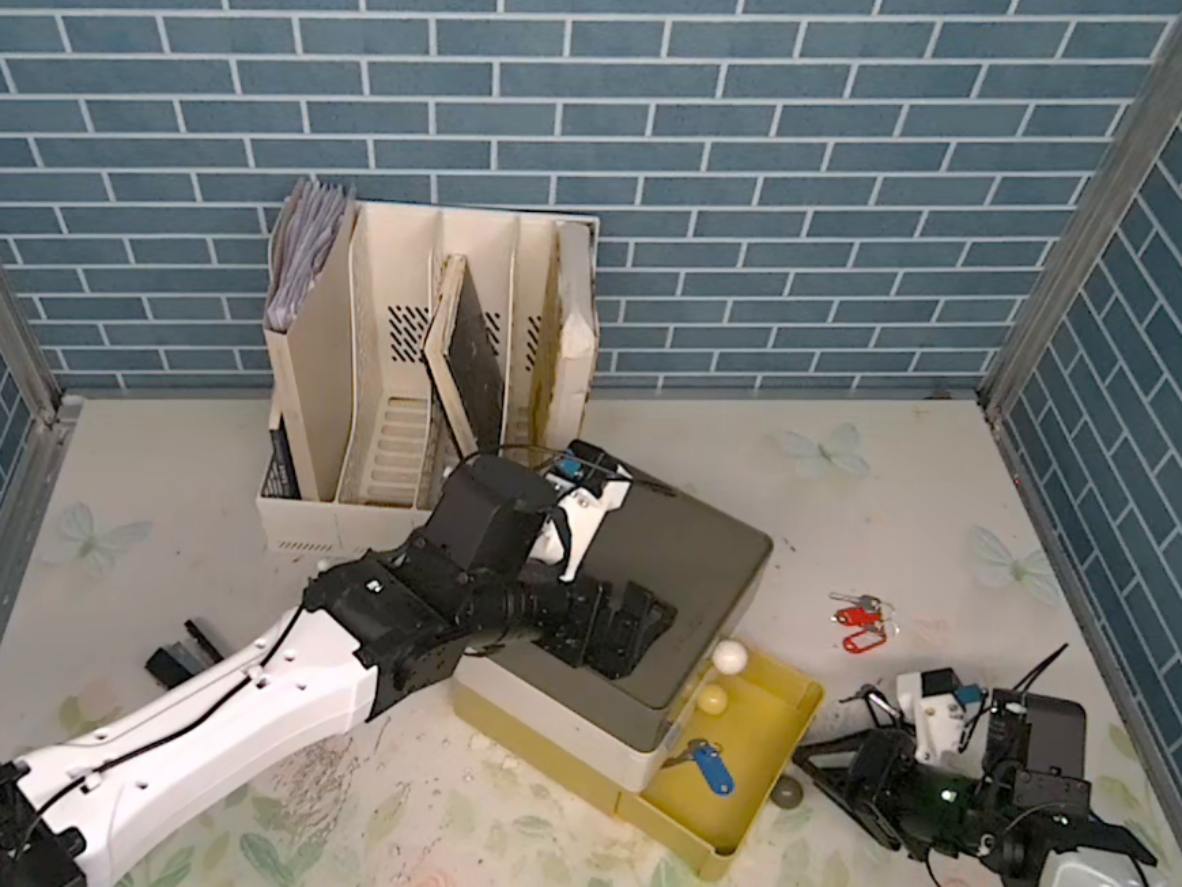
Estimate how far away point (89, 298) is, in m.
1.157
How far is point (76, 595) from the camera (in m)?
1.066
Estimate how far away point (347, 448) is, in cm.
106.8
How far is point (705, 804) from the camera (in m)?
0.902
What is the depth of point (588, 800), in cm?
90.9
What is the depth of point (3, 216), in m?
1.069
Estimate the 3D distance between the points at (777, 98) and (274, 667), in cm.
75.9
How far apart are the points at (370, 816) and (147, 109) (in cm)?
70.8
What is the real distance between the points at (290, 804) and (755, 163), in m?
0.777
